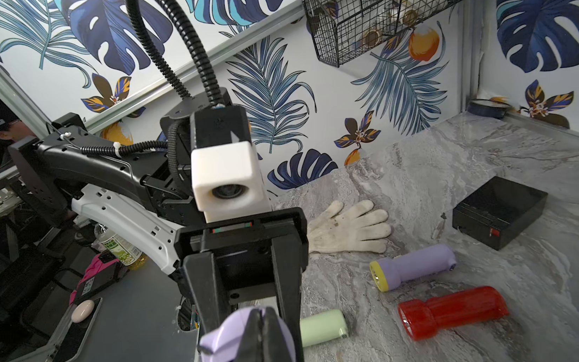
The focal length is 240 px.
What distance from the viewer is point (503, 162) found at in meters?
0.529

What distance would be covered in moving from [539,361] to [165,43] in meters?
0.782

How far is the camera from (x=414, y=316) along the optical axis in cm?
33.6

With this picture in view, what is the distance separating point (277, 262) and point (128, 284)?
27.31 inches

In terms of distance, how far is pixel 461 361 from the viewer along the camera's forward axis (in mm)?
318

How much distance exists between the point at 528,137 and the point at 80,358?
43.02 inches

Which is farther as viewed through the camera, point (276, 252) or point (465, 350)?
point (465, 350)

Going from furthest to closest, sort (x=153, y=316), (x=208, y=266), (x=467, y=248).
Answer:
(x=153, y=316), (x=467, y=248), (x=208, y=266)

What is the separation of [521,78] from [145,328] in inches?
40.06

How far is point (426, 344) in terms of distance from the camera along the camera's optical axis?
0.341 meters

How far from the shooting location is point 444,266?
396mm

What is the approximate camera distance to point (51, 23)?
45.9 centimetres

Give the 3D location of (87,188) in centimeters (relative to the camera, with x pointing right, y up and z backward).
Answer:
(-31.7, -1.1, -33.9)

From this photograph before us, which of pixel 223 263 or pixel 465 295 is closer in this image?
pixel 223 263

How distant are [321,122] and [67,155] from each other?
0.586m

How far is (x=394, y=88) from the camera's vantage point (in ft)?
2.305

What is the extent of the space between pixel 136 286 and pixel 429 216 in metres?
0.739

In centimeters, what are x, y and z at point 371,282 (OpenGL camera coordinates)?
(14.1, -16.7, -42.7)

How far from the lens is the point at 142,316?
52.4 centimetres

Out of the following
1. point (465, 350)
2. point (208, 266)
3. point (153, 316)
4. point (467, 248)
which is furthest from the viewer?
point (153, 316)

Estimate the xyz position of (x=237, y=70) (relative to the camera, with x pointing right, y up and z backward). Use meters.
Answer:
(-0.134, 0.259, -0.596)

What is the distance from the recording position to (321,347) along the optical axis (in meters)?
0.374

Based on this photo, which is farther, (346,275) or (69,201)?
(346,275)
